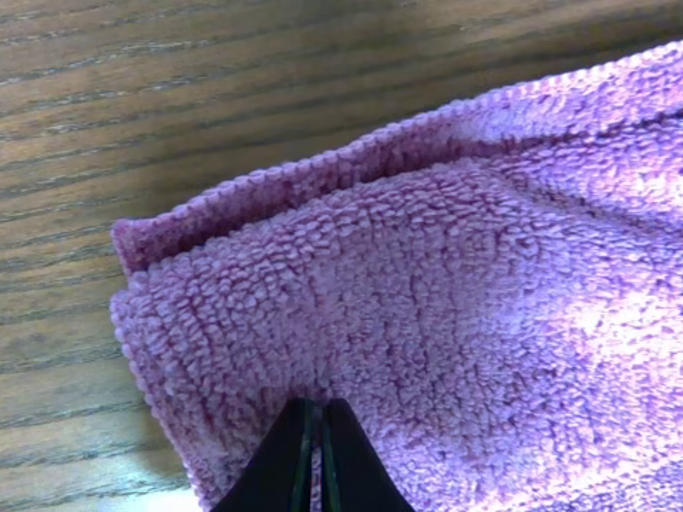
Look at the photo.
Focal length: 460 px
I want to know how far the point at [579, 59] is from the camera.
It's about 11.0 centimeters away.

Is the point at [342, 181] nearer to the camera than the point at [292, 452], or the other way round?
The point at [292, 452], it seems.

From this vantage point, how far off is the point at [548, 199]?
That's 9.3 centimeters.

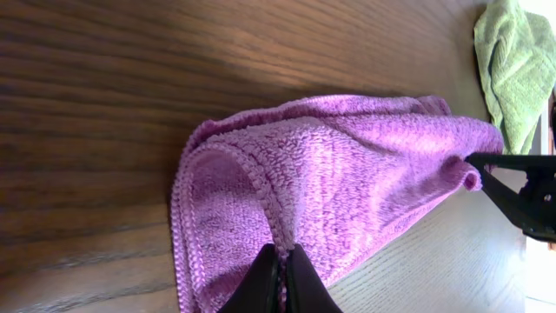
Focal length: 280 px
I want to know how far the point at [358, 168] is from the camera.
It's about 16.8 centimeters away.

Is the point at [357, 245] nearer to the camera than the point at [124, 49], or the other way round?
The point at [124, 49], it seems.

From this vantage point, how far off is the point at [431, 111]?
That's 26.5 centimeters.

